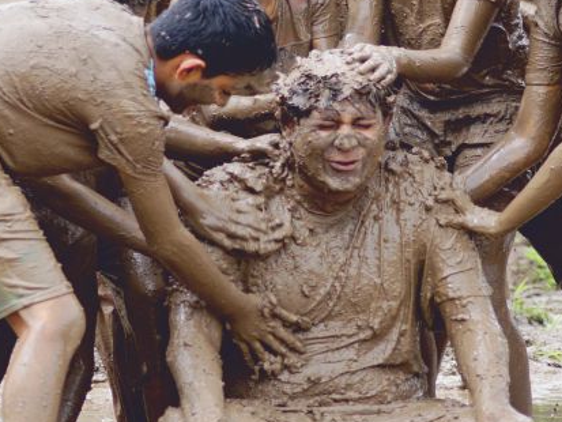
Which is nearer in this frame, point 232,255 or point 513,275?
point 232,255

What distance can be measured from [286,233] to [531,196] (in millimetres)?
928

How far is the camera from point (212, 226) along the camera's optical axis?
13.4 metres

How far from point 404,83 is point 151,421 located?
1.63 meters

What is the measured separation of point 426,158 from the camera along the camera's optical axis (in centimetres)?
1395

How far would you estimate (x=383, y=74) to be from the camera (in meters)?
13.2

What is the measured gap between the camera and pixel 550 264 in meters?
15.3

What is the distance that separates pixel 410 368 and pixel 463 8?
1.31 meters

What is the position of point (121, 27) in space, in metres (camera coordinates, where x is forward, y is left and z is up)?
(12.26, 0.51, 0.59)

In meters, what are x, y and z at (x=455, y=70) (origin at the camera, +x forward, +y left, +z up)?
(13.69, -0.63, 0.51)

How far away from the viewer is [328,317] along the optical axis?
1364 cm

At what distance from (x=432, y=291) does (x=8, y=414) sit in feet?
7.15

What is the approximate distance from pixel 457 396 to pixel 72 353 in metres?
5.64

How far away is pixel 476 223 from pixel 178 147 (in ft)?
3.84

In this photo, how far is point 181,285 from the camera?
44.1 feet

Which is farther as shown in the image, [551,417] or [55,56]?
[551,417]

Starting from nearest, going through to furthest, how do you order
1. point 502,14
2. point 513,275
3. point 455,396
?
point 502,14
point 455,396
point 513,275

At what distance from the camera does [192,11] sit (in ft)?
39.9

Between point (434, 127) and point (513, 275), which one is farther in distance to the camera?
point (513, 275)

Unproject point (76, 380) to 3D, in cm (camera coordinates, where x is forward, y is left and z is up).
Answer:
(1418, 76, -63)

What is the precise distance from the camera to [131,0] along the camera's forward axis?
13.7 meters

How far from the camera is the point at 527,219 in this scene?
13344 millimetres

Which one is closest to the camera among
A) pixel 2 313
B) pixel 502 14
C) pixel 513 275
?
pixel 2 313
